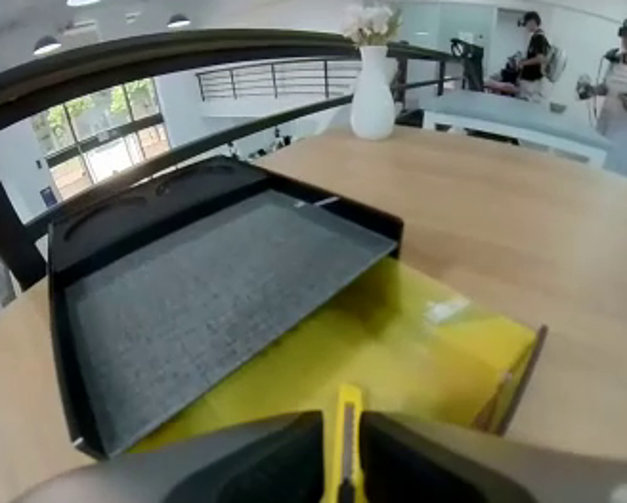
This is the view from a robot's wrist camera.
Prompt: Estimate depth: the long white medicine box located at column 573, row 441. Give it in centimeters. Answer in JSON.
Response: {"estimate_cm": null}

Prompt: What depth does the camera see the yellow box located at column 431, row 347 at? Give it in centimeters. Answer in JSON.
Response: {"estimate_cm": 18.0}

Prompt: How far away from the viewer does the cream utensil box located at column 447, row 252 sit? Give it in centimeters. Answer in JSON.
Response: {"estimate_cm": null}

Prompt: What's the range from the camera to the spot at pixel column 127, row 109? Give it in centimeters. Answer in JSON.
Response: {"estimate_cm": 620.3}

